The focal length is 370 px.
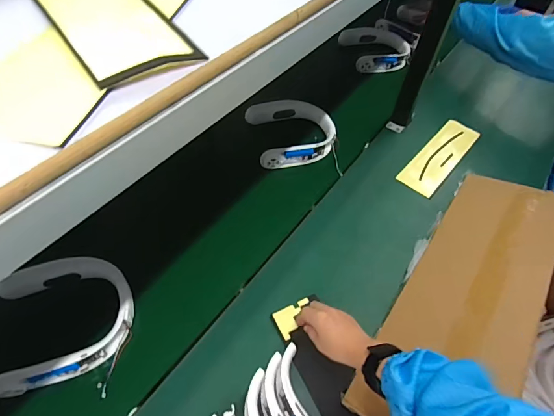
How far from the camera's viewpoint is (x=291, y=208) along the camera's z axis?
78.8 cm

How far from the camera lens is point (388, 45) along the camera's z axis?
4.006 feet

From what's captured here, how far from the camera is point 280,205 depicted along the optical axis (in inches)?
31.23

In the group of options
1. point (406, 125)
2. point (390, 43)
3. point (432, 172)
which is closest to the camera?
point (432, 172)

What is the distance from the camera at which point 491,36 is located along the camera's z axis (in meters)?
0.986

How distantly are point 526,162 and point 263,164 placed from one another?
2.177ft

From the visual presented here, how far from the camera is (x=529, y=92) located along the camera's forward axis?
1.088m

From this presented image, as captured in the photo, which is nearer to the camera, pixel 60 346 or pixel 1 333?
pixel 1 333

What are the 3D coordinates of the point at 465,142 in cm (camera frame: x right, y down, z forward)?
(48.5, -16.9, 94.8)

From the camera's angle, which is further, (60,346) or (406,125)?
(406,125)

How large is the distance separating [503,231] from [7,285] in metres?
0.872

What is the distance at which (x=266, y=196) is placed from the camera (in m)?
0.804

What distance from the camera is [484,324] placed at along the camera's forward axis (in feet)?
1.937

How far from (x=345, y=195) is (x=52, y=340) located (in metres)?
0.677

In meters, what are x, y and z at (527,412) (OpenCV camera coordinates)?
(0.208, 0.170, 0.311)

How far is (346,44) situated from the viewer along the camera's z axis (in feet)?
4.027

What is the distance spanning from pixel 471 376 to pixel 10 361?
78.4 cm

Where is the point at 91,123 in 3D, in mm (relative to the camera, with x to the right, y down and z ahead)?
(-124, -57, 248)

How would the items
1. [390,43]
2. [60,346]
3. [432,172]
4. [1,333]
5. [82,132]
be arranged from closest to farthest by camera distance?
[82,132]
[1,333]
[60,346]
[432,172]
[390,43]

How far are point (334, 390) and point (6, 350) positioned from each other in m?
0.614

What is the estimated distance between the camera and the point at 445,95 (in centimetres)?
114.3

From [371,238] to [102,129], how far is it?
60.4cm

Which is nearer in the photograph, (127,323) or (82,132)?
(82,132)
